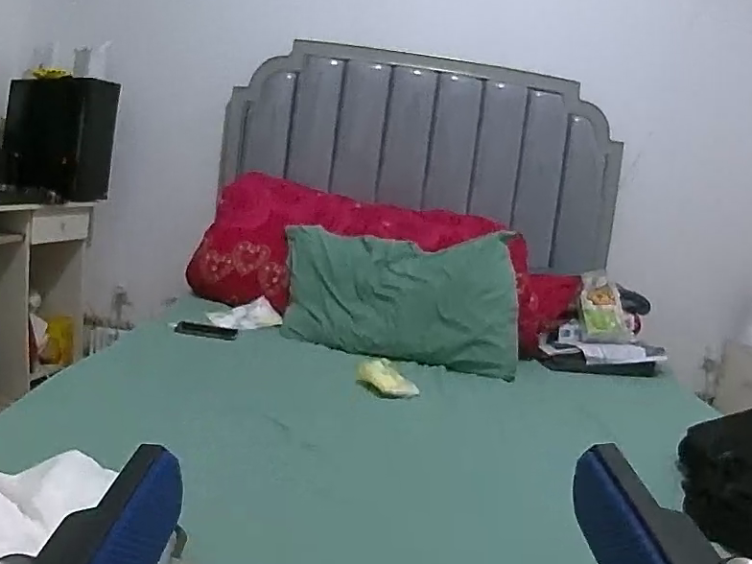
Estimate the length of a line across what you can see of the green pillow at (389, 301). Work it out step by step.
True span ≈ 61.0 cm
Opposite edges: (290, 297), (517, 307)
Span in the image = √((517 − 290)² + (307 − 297)²) = 227 px
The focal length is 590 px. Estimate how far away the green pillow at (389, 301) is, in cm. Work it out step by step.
Distance from the camera = focal length × true span / span in the image = 590 × 61.0 / 227 = 158.5 cm
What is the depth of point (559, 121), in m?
2.031
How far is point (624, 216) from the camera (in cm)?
215.7
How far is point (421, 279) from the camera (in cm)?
150.4
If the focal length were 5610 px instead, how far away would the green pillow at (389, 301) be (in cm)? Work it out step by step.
Distance from the camera = focal length × true span / span in the image = 5610 × 61.0 / 227 = 1507.5 cm
